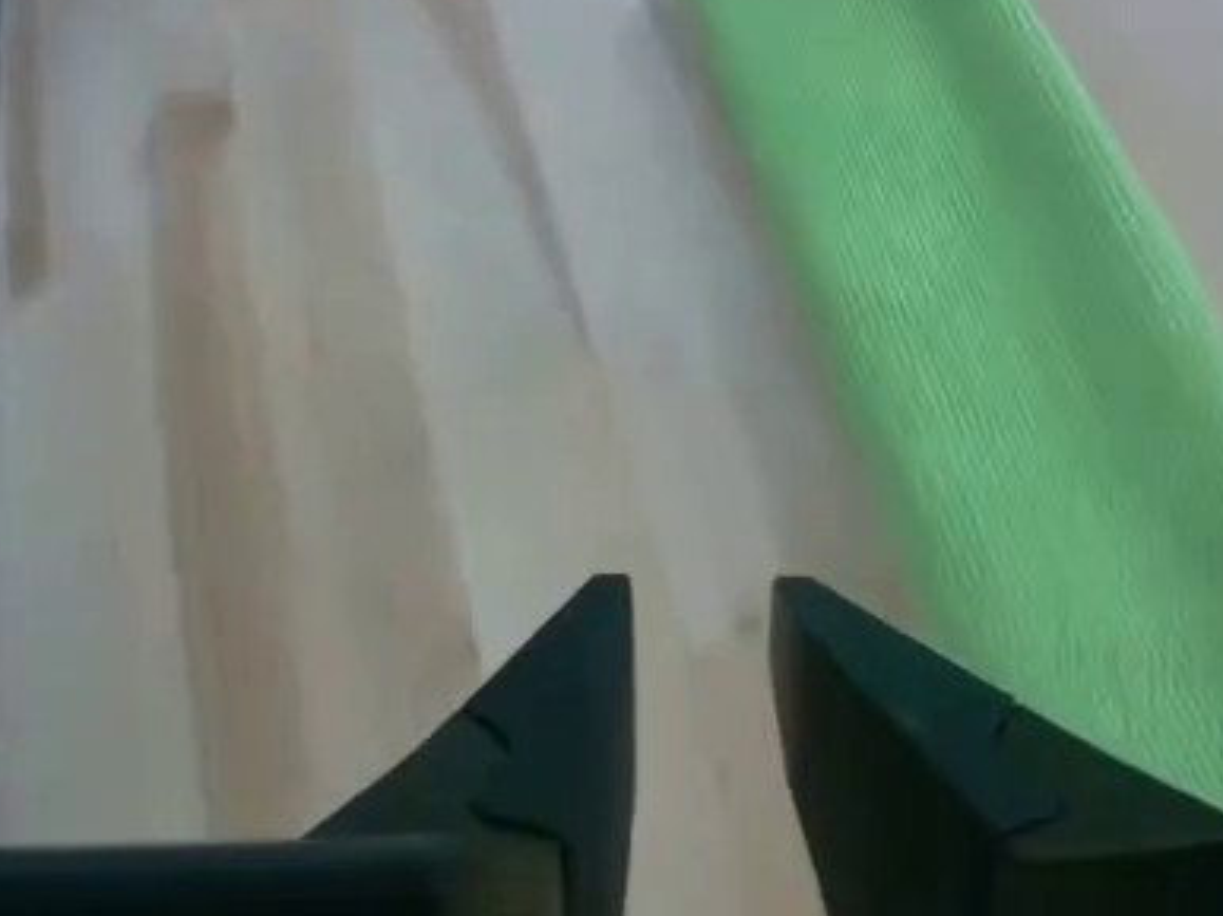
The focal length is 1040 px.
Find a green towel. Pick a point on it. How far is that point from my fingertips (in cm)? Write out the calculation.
Where the fingertips would meet: pixel (727, 613), depth: about 10.9 cm
Green towel: pixel (1145, 591), depth: about 19.3 cm
Ahead = object depth - fingertip depth = 19.3 - 10.9 = 8.4 cm
Right of the fingertips: about 8.7 cm
Down from the fingertips: about 1.0 cm
Total distance = sqrt(ahead^2 + right^2 + down^2) = sqrt(8.4^2 + 8.7^2 + 1.0^2) = 12.1 cm
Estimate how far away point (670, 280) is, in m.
0.252
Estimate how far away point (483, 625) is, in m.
0.232
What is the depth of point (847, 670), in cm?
8.3
